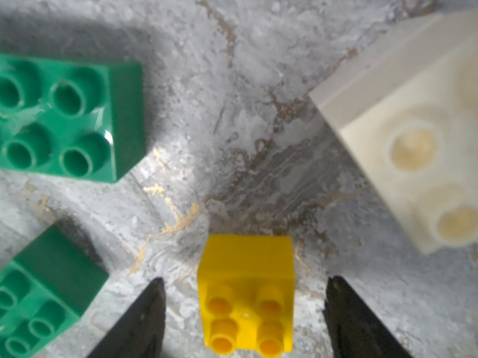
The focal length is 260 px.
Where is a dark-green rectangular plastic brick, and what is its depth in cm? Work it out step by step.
Position in the image: (40, 115)
Opposite edges: (10, 168), (19, 56)
Size in the image = sqrt((19 - 10)**2 + (168 - 56)**2) = 112 px
True size ~ 2.8 cm
Distance from the camera = focal length * true size / size in the image = 260 * 2.8 / 112 = 6.5 cm
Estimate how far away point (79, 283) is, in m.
0.10
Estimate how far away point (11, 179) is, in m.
0.10
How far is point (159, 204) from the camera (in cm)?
10.0
